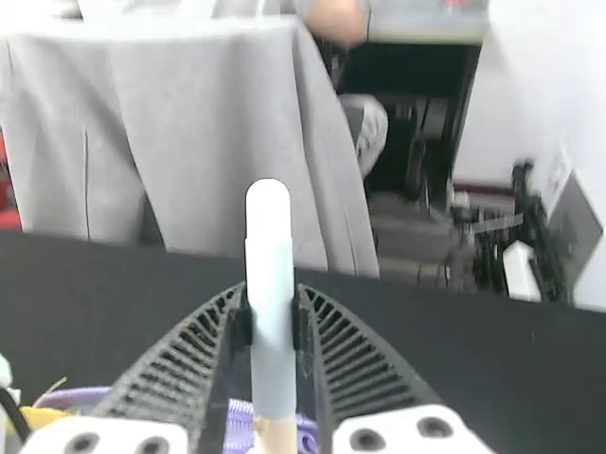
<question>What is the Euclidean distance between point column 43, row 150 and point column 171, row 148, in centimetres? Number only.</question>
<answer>18.3</answer>
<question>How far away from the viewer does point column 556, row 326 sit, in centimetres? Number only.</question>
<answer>41.1</answer>
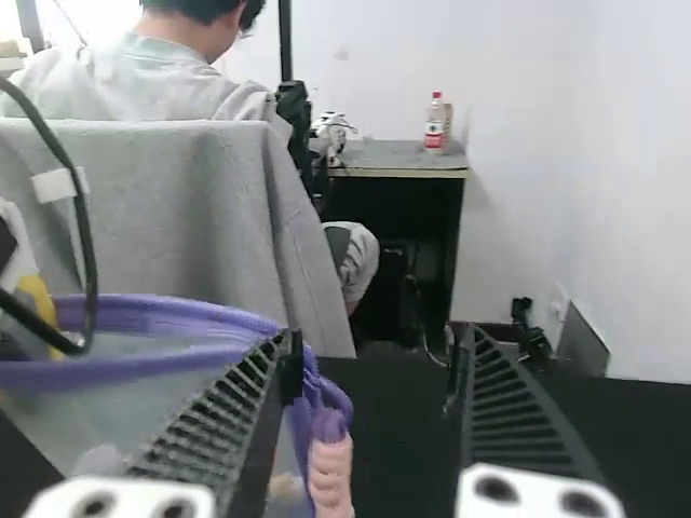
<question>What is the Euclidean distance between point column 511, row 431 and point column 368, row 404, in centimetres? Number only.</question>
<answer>31.7</answer>
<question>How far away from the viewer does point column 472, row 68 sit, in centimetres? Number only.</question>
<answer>159.1</answer>
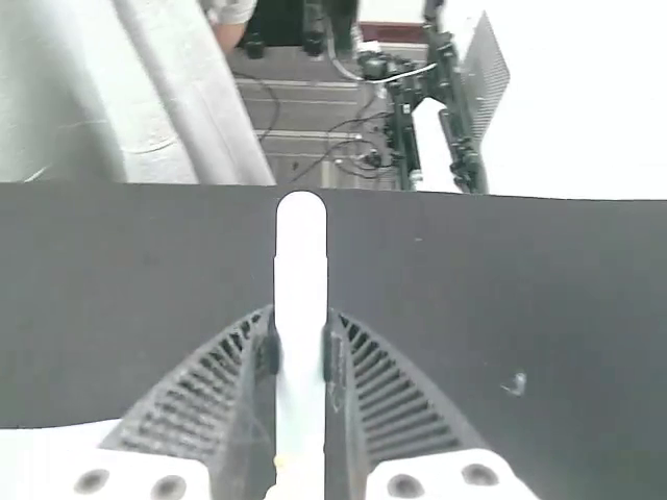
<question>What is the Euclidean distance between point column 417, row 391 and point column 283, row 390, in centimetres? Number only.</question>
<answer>5.2</answer>
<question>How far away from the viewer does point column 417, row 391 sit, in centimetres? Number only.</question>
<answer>9.6</answer>
